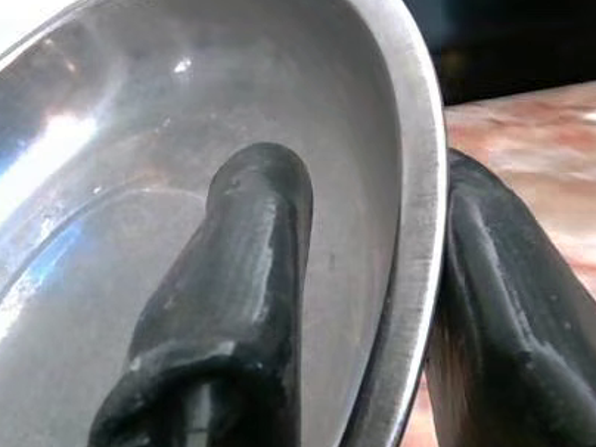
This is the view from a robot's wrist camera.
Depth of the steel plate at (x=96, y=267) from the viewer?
Approximately 16.6 cm.

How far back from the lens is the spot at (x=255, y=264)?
Approximately 6.6 cm.

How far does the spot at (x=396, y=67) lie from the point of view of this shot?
Approximately 9.3 cm.

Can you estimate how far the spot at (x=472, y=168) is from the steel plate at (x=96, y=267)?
Approximately 11.7 cm.

